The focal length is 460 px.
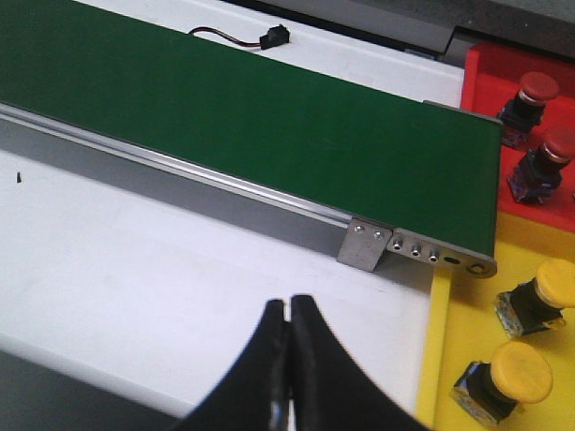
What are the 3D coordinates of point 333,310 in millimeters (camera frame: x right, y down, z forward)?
(38, 79, 385)

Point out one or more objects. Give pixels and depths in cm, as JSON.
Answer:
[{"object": "yellow tray", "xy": [458, 321], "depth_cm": 38.7}]

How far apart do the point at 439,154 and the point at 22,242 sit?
361mm

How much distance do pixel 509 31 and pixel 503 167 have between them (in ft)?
0.523

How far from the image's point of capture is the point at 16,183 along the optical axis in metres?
0.424

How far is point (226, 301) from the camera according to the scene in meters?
0.380

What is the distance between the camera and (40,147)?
0.450 m

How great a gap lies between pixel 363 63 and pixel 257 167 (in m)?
0.275

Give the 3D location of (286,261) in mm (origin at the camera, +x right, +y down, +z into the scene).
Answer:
(-1, 41, 406)

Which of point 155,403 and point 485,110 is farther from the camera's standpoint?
point 485,110

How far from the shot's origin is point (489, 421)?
0.332 meters

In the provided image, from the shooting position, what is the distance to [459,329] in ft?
1.261

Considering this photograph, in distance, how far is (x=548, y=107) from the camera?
55.3 centimetres

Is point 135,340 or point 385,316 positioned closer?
point 135,340

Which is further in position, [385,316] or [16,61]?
[16,61]

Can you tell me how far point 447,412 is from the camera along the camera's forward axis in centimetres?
34.8

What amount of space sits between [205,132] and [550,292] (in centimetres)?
28.7

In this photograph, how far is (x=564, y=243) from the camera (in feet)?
1.379
